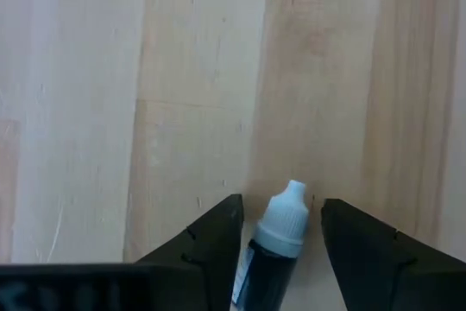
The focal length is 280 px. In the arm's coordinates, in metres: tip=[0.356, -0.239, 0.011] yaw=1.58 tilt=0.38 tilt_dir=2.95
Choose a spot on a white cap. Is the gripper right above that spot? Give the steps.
White cap: at (282, 224)
Where the gripper would land: (282, 208)
Offset right in the image: about -0.002 m
Offset up in the image: about -0.004 m
Image right, in the arm's axes = (cos(yaw), sin(yaw)) = (cos(1.58), sin(1.58)) = (-0.009, 1.000)
Image up, in the arm's axes = (-sin(yaw), cos(yaw)) = (-1.000, -0.009)
Move = offset right * image right + offset up * image up = -0.002 * (-0.009, 1.000) + (-0.004) * (-1.000, -0.009) = (0.004, -0.002) m
Goal = tip + move = (0.356, -0.239) + (0.004, -0.002) = (0.360, -0.241) m
Length of the move = sqrt(0.004^2 + (-0.002)^2) = 0.004 m
Lined up (within 0.02 m)? 0.004 < 0.02, so yes
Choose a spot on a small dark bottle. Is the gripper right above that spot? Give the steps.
Small dark bottle: at (273, 251)
Where the gripper would land: (282, 208)
Offset right in the image: about -0.005 m
Offset up in the image: about -0.014 m
Image right, in the arm's axes = (cos(yaw), sin(yaw)) = (cos(1.58), sin(1.58)) = (-0.009, 1.000)
Image up, in the arm's axes = (-sin(yaw), cos(yaw)) = (-1.000, -0.009)
Move = offset right * image right + offset up * image up = -0.005 * (-0.009, 1.000) + (-0.014) * (-1.000, -0.009) = (0.014, -0.005) m
Goal = tip + move = (0.356, -0.239) + (0.014, -0.005) = (0.370, -0.244) m
Length of the move = sqrt(0.014^2 + (-0.005)^2) = 0.015 m
Lined up (within 0.02 m)? 0.015 < 0.02, so yes
